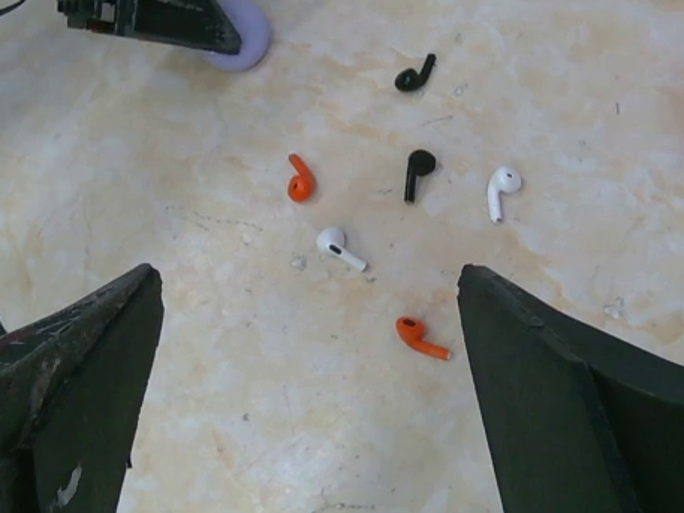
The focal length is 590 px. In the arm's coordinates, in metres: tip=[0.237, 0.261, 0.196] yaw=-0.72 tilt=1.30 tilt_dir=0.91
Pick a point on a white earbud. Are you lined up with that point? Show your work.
White earbud: pixel (506, 183)
Spot straight below the gripper: (383, 373)
Gap right in the image ≈ 0.074 m
Gap up in the image ≈ 0.099 m
Image right, in the arm's axes = (cos(yaw), sin(yaw)) = (cos(-0.72), sin(-0.72)) = (0.752, -0.659)
Image up, in the arm's axes = (-sin(yaw), cos(yaw)) = (0.659, 0.752)
Move = gap right × image right + gap up × image up = 0.074 × (0.752, -0.659) + 0.099 × (0.659, 0.752) = (0.121, 0.026) m
Goal = tip + move = (0.237, 0.261) + (0.121, 0.026) = (0.358, 0.287) m
Distance to move = √(0.121² + 0.026²) = 0.124 m
Lined up (within 0.02 m)? 0.124 ≥ 0.02, so no
